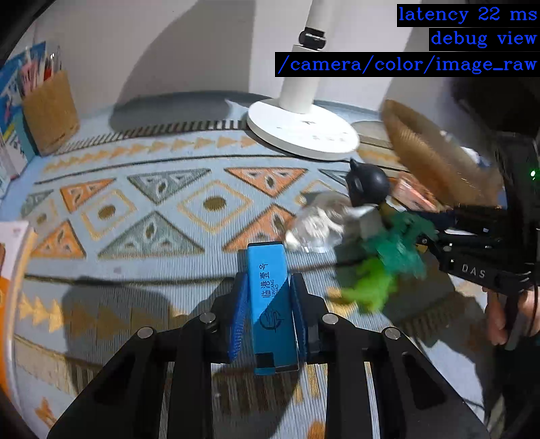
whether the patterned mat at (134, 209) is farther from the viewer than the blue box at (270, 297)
Yes

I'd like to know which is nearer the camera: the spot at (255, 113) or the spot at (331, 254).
The spot at (331, 254)

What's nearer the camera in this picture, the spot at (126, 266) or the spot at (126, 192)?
The spot at (126, 266)

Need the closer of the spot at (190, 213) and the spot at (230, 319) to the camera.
The spot at (230, 319)

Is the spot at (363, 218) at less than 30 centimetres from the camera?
Yes

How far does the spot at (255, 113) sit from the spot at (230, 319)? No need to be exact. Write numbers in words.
Twenty-five centimetres

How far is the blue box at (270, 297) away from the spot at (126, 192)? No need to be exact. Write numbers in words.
Fifteen centimetres

